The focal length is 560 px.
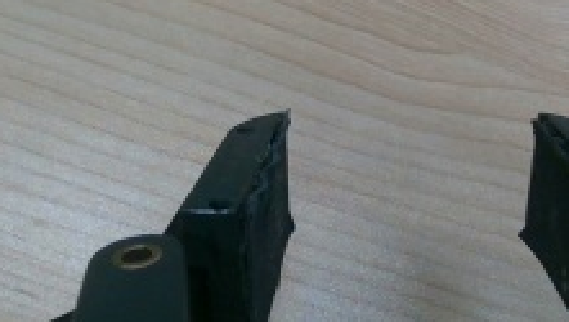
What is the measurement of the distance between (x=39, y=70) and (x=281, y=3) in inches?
2.55

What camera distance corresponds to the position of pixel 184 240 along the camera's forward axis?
2.94 inches

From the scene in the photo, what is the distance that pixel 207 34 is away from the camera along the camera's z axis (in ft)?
0.503

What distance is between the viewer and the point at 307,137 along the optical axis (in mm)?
141

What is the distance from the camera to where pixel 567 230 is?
0.264 feet

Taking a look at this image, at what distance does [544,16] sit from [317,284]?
4.28 inches

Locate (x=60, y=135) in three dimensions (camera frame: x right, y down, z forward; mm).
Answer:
(-52, -6, 139)

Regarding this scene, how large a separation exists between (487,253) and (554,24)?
0.080m

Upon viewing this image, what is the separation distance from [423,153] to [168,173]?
0.204 feet

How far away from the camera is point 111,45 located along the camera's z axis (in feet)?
0.494

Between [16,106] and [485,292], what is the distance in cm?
11.8

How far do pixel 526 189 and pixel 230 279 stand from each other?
9.2 cm

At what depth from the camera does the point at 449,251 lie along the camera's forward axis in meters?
0.129

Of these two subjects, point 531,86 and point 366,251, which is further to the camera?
point 531,86

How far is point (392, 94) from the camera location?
147 millimetres

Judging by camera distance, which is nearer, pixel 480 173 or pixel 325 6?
pixel 480 173

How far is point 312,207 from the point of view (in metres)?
0.133

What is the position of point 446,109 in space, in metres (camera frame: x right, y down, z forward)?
(0.044, -0.014, 0.146)

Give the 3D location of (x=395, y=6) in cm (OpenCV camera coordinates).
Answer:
(3.3, -4.6, 16.1)

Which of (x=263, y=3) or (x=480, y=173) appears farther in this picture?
(x=263, y=3)

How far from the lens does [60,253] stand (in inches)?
4.99
